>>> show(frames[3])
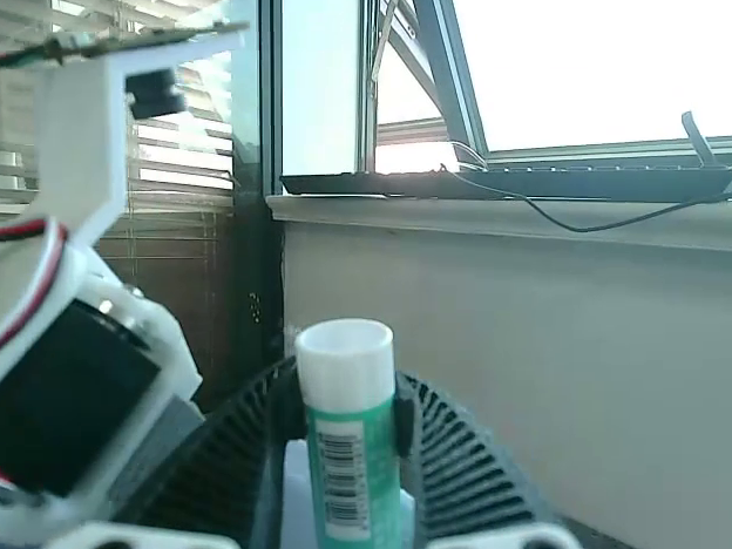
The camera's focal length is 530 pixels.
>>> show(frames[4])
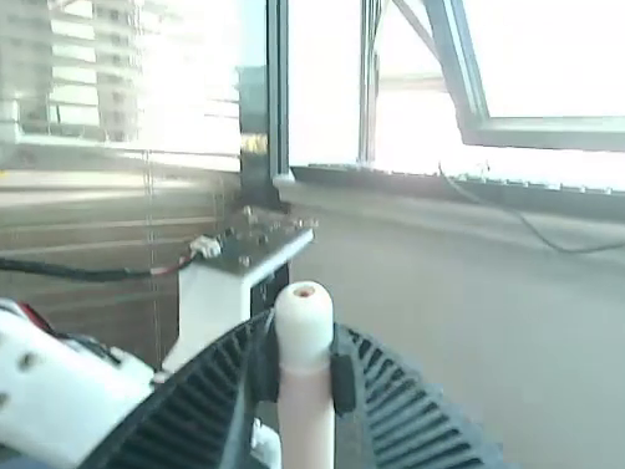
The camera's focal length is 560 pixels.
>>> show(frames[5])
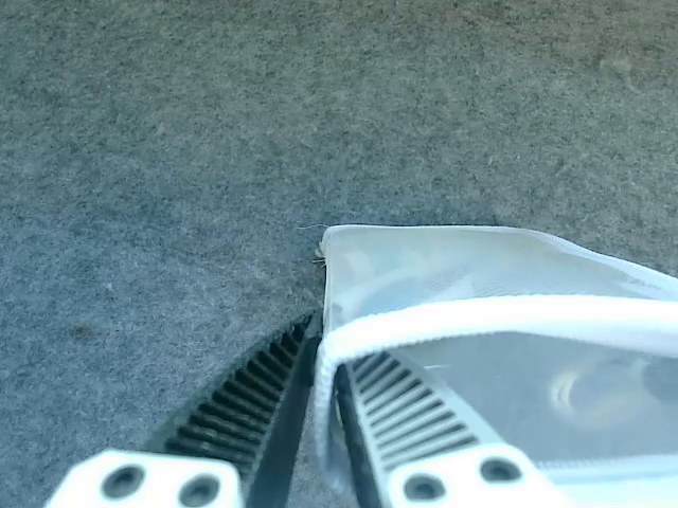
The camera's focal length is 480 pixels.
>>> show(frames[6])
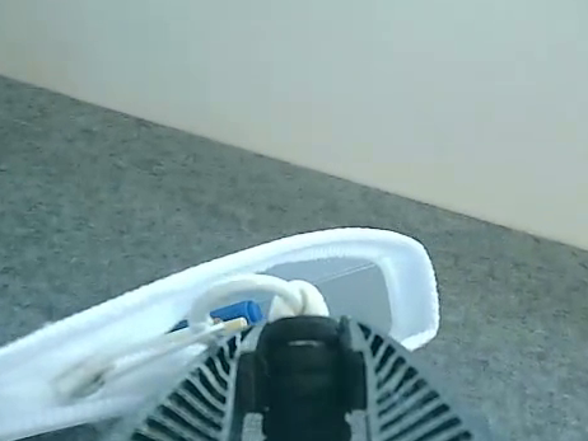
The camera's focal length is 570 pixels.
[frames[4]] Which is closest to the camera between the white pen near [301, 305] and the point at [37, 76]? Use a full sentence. Of the white pen near [301, 305] and the point at [37, 76], nearest the camera position is the white pen near [301, 305].
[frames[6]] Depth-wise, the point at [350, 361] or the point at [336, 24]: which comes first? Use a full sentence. The nearer to the camera, of the point at [350, 361] and the point at [336, 24], is the point at [350, 361].
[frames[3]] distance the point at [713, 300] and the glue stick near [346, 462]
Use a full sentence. Taking depth into account, the point at [713, 300] and the glue stick near [346, 462] are 33.3 centimeters apart.
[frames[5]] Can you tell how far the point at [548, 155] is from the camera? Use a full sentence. Seen from the camera, the point at [548, 155] lies at a depth of 29.9 centimeters.
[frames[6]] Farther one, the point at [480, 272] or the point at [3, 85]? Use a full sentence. Between the point at [480, 272] and the point at [3, 85], the greater distance from the camera belongs to the point at [3, 85].
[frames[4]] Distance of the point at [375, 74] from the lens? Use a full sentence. The point at [375, 74] has a depth from the camera of 81.8 centimeters.
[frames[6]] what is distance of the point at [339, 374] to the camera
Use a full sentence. The image puts the point at [339, 374] at a depth of 12.0 centimeters.
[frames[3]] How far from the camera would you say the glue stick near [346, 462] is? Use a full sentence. In camera coordinates, the glue stick near [346, 462] has a depth of 11.4 centimeters.
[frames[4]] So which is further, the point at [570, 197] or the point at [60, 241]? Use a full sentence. Of the point at [570, 197] and the point at [60, 241], the camera is farther from the point at [60, 241].
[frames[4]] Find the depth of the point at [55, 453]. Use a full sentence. Looking through the camera, the point at [55, 453] is about 16.0 centimeters away.
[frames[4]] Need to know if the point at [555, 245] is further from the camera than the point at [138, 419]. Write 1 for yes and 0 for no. 1
